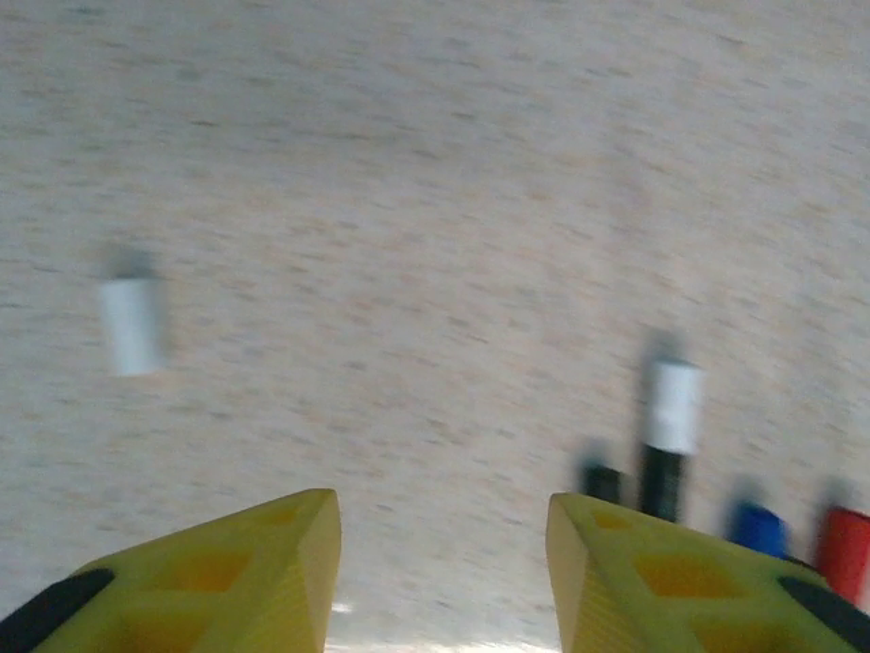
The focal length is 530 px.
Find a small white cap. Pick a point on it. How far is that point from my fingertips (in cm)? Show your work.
Where the fingertips would meet: pixel (442, 520), depth ≈ 9.3 cm
Small white cap: pixel (674, 400), depth ≈ 18.6 cm
Ahead = object depth − fingertip depth = 18.6 − 9.3 = 9.3 cm
Right of the fingertips ≈ 8.3 cm
Down from the fingertips ≈ -0.8 cm
Total distance = √(ahead² + right² + down²) = √(9.3² + 8.3² + (-0.8)²) = 12.5 cm
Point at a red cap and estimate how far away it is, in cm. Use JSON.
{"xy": [844, 540], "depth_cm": 19.8}
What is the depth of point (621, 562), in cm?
6.6
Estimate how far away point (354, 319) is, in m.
0.188
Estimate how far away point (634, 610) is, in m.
0.056
